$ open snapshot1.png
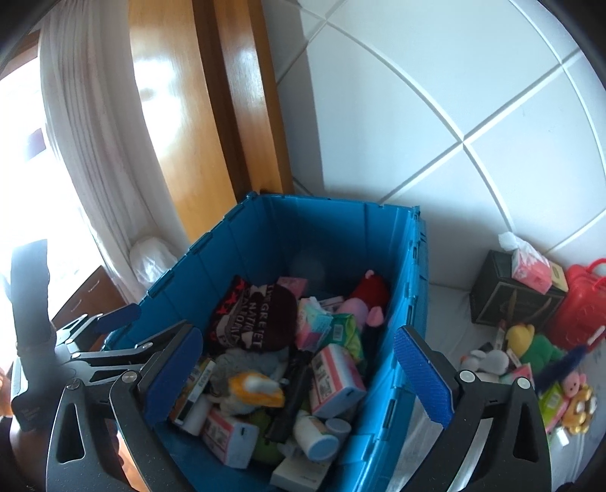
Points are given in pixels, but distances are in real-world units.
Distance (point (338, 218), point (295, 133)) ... 26.0 centimeters.
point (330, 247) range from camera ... 57.8 centimeters.
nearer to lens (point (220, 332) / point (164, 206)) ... Point (220, 332).
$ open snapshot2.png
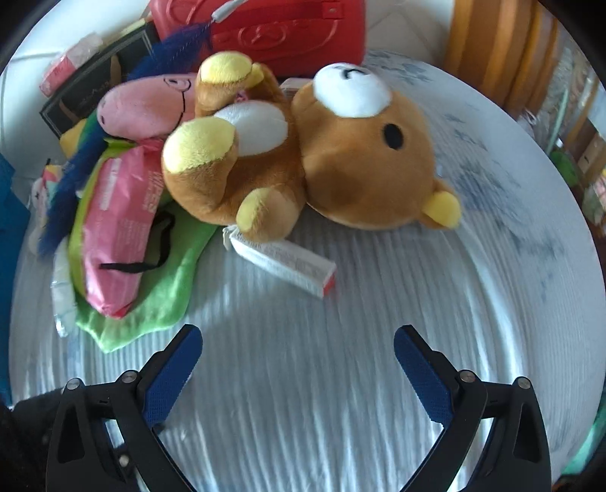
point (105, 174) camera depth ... 12.0 centimeters.
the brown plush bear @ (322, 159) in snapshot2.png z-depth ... 11.1 centimeters.
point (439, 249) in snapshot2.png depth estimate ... 16.1 centimeters.
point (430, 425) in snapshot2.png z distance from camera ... 11.1 centimeters.
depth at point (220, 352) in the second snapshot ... 14.8 centimeters.
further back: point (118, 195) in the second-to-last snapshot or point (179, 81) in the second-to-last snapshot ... Point (118, 195) in the second-to-last snapshot.
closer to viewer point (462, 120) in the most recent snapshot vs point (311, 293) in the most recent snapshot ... Point (311, 293) in the most recent snapshot.
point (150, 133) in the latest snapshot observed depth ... 12.3 centimeters.
